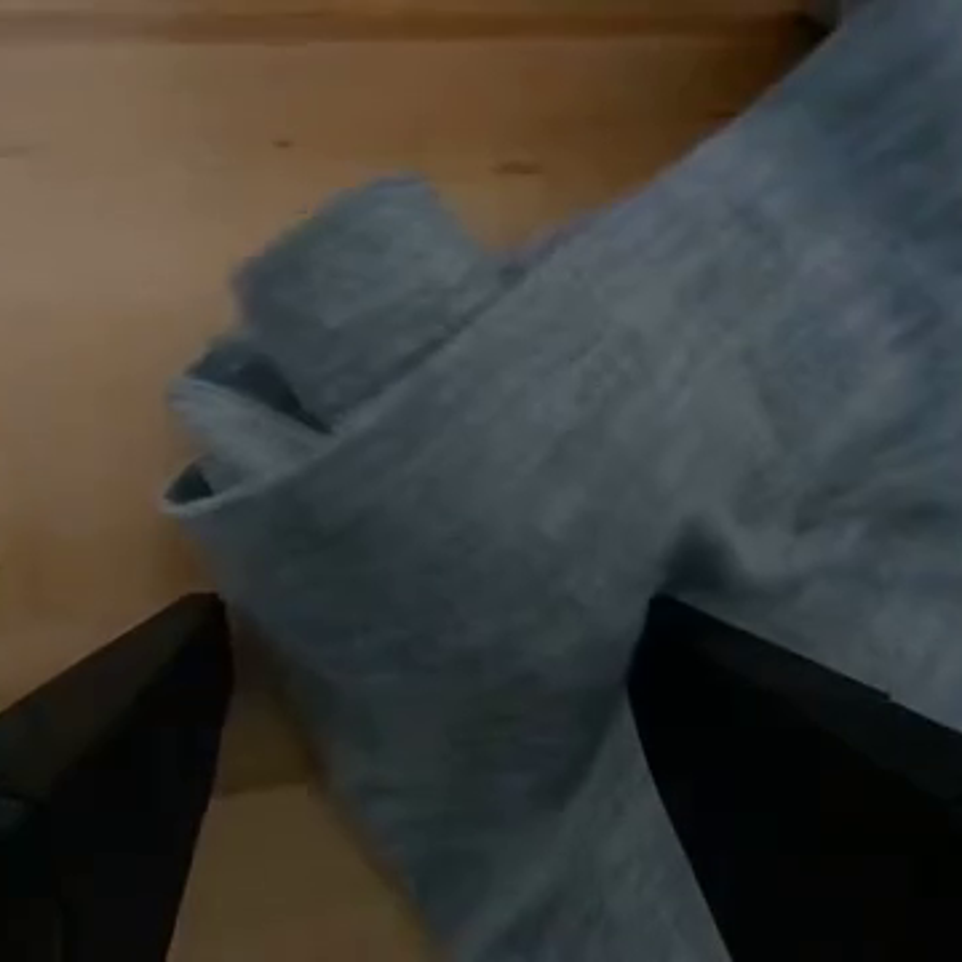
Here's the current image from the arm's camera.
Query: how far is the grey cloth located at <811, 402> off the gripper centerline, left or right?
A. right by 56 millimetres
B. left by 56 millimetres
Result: A
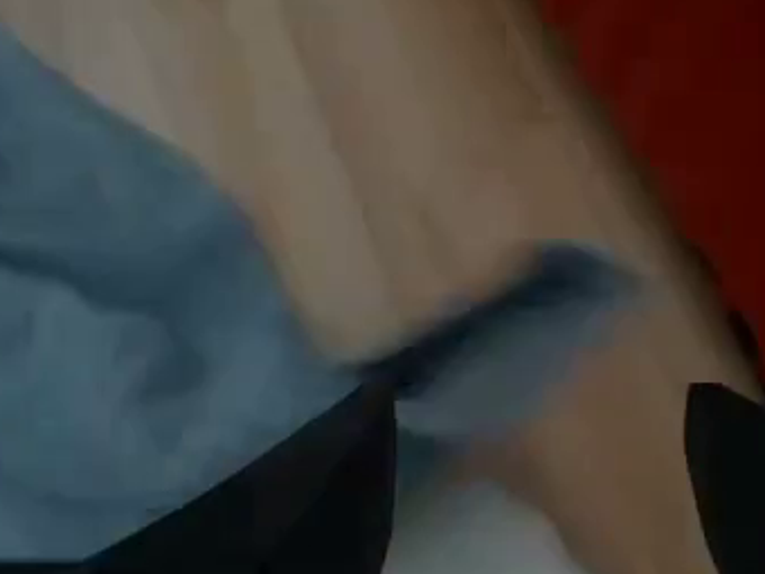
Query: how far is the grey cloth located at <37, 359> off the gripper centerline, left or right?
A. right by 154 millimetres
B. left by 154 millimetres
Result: B
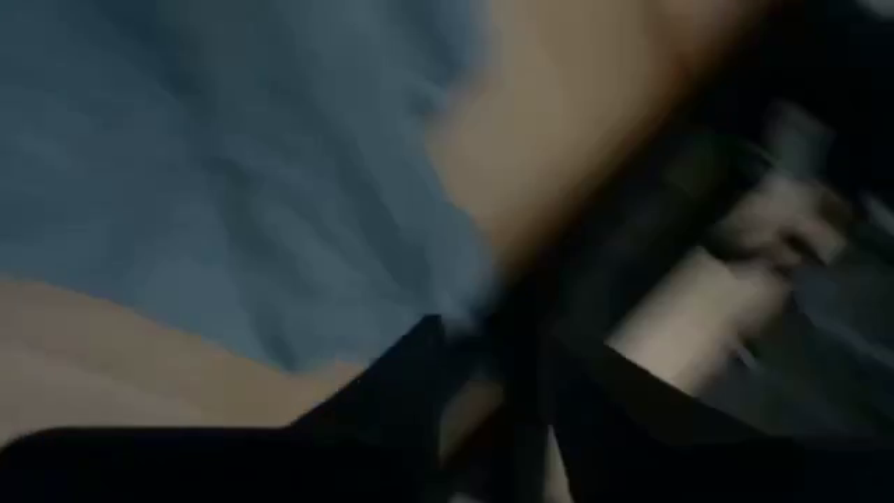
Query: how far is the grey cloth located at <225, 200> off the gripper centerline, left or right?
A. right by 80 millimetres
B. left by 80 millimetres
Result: B
